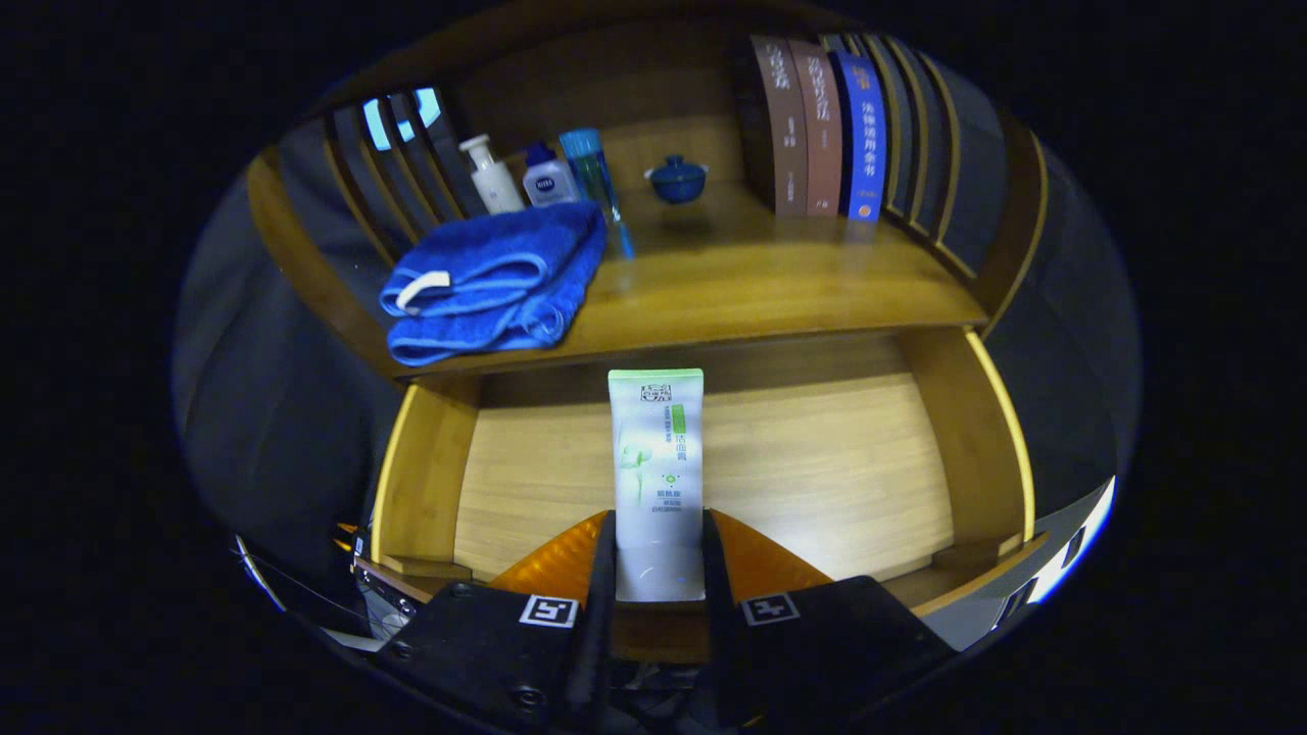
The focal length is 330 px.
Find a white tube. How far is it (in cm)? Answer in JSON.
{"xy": [656, 396], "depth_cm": 13.4}
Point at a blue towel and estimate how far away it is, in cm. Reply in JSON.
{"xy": [524, 325], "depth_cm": 20.9}
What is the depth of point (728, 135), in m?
0.330
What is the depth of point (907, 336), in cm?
28.6
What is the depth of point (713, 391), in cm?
32.6
